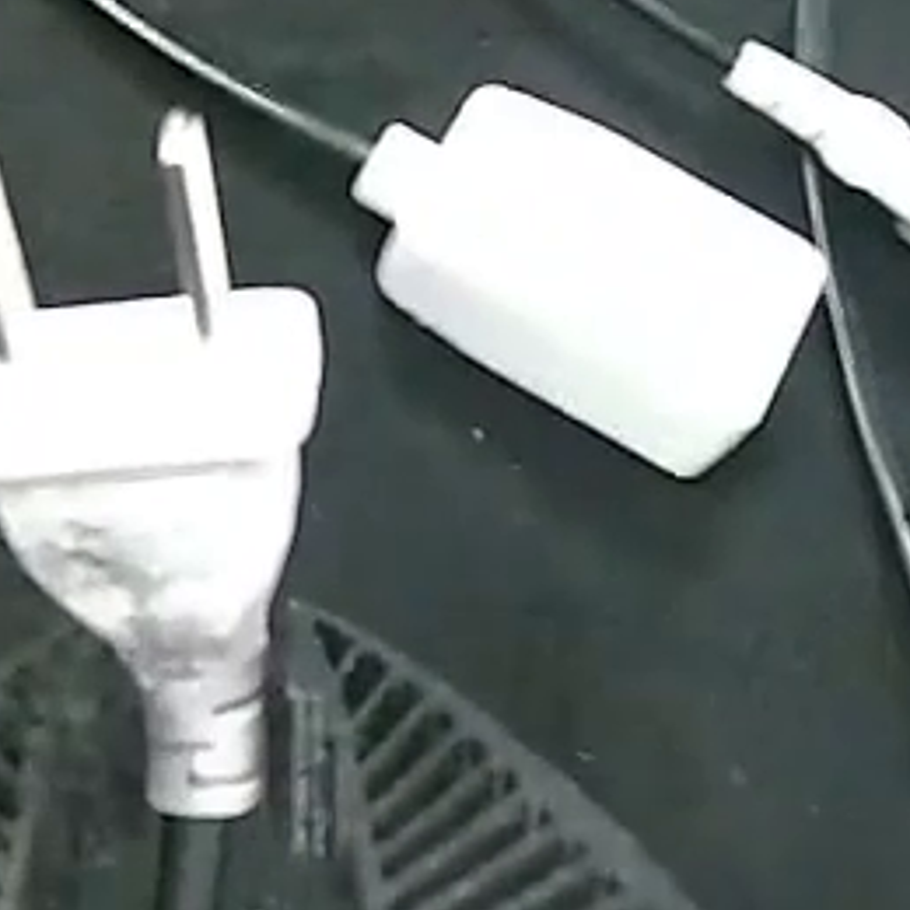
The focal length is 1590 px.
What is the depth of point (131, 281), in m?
0.198
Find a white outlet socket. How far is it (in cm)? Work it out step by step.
Position in the image: (586, 274)
Opposite edges: (371, 147), (778, 380)
Size in pixels = √((778 - 371)² + (380 - 147)²) = 469 px
Actual size ≈ 5.7 cm
Depth = focal length · actual size / size in pixels = 1590 · 5.7 / 469 = 19.3 cm
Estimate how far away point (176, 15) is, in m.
0.209
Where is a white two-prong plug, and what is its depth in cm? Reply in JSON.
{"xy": [124, 418], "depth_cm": 10.1}
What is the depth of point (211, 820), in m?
0.124
